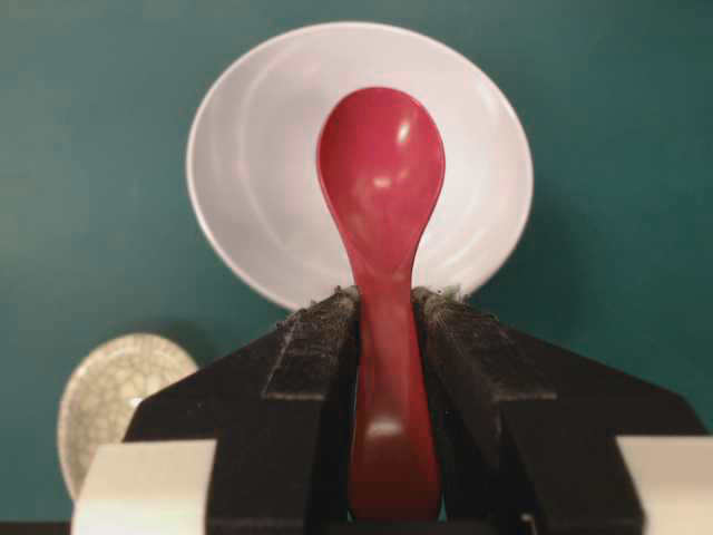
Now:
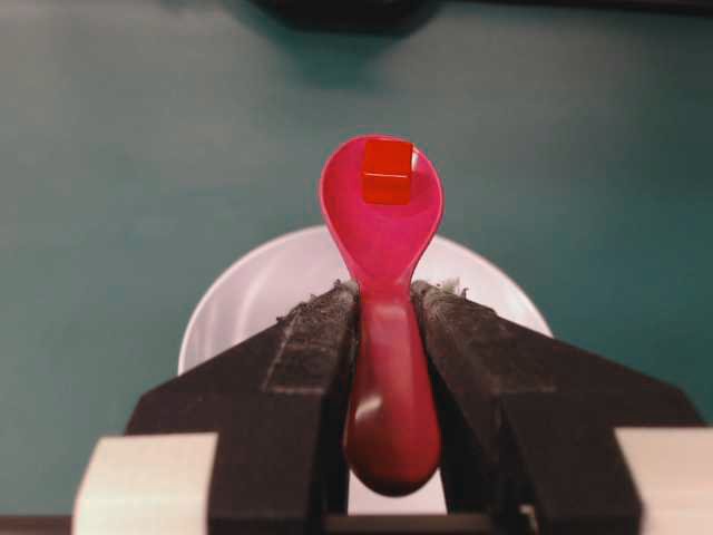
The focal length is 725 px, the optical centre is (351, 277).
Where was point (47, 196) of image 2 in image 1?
out of view
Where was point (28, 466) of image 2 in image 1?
[57, 237]
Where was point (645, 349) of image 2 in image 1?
[621, 158]
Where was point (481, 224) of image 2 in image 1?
[484, 21]
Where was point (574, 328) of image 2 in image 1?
[557, 134]
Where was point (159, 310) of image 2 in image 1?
[168, 97]
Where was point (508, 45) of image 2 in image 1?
out of view
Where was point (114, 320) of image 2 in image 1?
[125, 105]
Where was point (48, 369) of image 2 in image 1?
[68, 150]
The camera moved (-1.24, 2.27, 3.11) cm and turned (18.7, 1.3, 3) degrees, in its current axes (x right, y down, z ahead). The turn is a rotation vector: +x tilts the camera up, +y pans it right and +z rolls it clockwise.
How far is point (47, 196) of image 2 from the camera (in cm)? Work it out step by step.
Same point in image 1: out of view, so can't triangulate
Depth by eye ≈ 42.9 cm
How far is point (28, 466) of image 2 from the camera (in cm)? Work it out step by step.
Same point in image 1: (57, 237)
Lens distortion: small
Corrected for the turn = (57, 237) rotated by (-18.7, -1.3, -3) degrees = (30, 496)
Shift in y = 496 − 466 = 30 px
Pixels from centre = 496 − 277 = 219 px
Depth = (focal length × move down − pixels from centre × move ahead) ÷ shift = (725 × 2.27 − 219 × 3.11) ÷ 30 = (1645.75 − 681.09) ÷ 30 = 964.66 ÷ 30 = 32.2 cm
